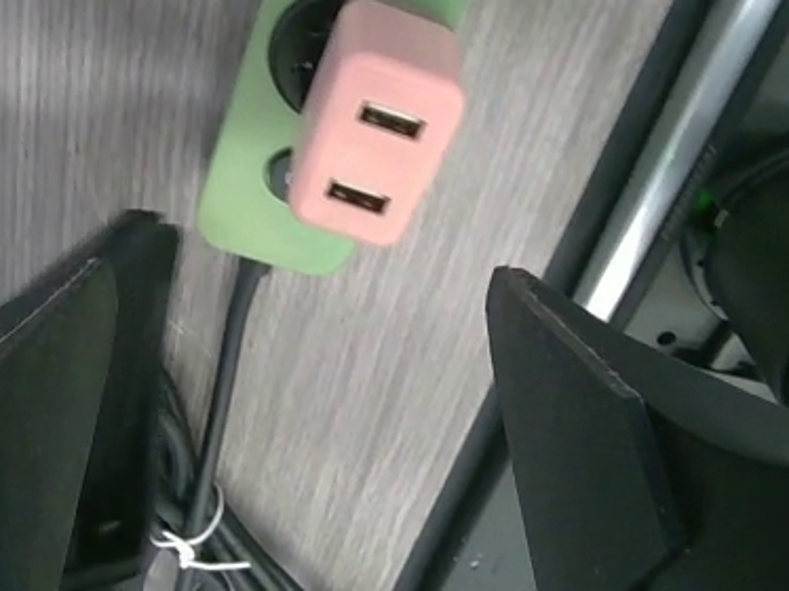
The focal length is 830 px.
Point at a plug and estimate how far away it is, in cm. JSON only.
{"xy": [387, 102], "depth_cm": 15.4}
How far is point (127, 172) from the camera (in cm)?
25.5
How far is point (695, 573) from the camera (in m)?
0.070
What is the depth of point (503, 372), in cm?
14.0
